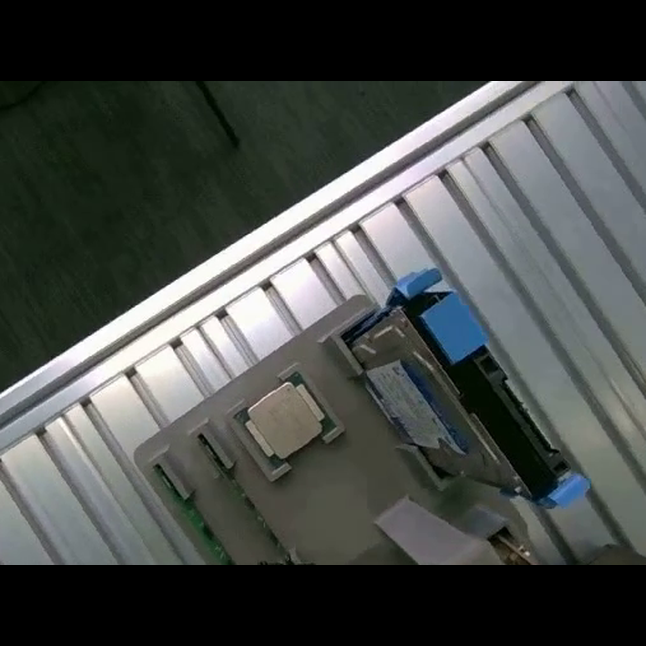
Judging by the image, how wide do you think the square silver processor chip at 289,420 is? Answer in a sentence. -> The square silver processor chip at 289,420 has a width of 49 mm.
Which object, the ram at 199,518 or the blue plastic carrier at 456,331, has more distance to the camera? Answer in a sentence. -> Comparing the blue plastic carrier at 456,331 and the ram at 199,518, the more distant object is the ram.
